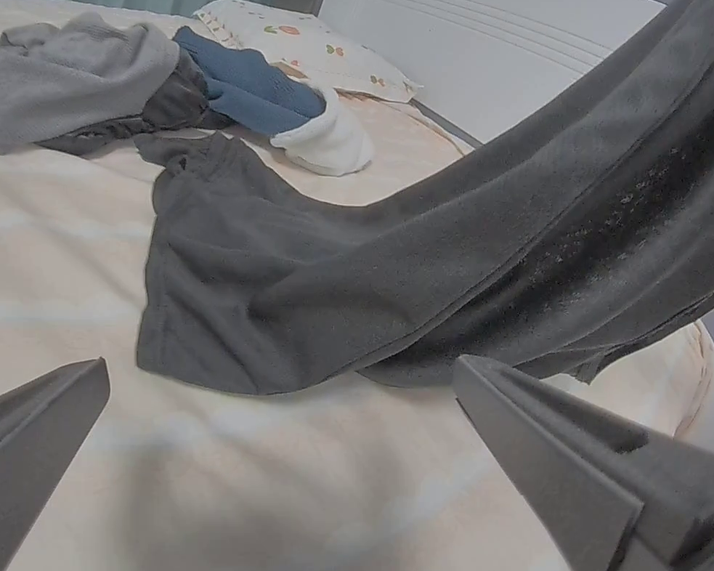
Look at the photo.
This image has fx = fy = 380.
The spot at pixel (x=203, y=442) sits 17.1 cm from the camera.
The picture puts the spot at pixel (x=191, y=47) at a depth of 35.6 cm.
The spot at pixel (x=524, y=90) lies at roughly 66.4 cm from the camera.
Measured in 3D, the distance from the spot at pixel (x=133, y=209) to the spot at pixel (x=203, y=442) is 18.3 cm.
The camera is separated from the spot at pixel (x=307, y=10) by 116.5 cm.
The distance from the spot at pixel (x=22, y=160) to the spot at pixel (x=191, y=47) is 24.7 cm.
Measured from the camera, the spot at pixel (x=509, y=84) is 68.5 cm away.
